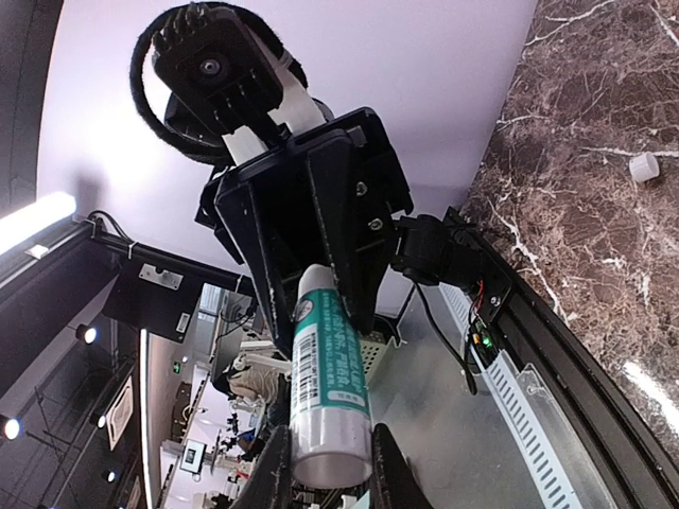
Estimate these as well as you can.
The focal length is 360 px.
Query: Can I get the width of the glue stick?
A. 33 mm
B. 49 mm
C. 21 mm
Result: C
